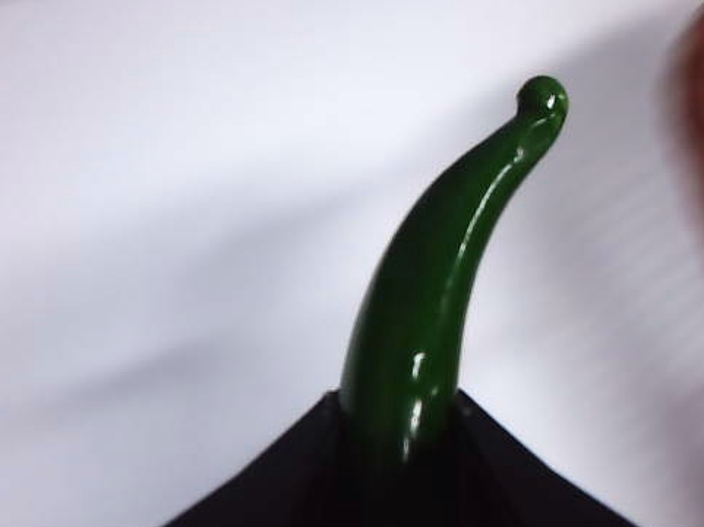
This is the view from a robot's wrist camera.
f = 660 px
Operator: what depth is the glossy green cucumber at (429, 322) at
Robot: Approx. 4.6 in
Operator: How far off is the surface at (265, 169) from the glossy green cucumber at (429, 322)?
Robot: Approx. 9.1 in
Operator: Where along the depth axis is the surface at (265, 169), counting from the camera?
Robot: Approx. 13.2 in
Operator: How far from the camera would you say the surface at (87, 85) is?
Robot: Approx. 13.3 in
